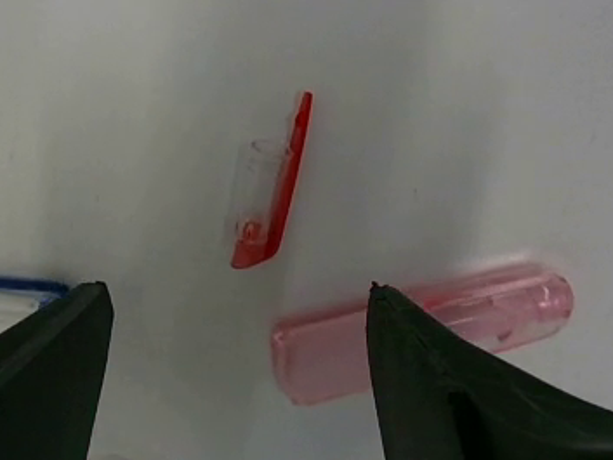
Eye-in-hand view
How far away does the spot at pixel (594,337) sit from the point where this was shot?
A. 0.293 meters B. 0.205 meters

B

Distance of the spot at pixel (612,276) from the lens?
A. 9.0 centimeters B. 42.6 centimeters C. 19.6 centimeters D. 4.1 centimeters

C

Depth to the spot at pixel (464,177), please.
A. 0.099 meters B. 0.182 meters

B

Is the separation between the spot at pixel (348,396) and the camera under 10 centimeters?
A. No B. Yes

A

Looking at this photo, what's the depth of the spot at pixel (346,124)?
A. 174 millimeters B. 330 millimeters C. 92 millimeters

A

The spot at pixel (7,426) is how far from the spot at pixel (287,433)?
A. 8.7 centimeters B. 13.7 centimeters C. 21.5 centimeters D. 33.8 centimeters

B

